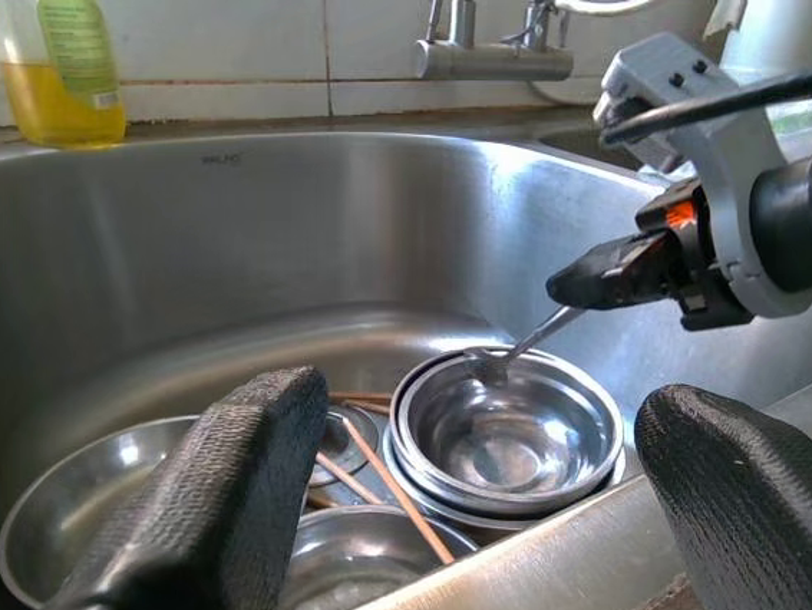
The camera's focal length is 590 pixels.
In this wrist-camera shot, is the soap bottle to the right or the left of the steel bowl seen at <521, 445>? -> Left.
Is the steel bowl seen at <521, 445> thinner than 300 millimetres across? Write 1 for yes and 0 for no. -> 1
For reaching the soap bottle, does the steel bowl seen at <521, 445> go up or down in the picture? -> Up.
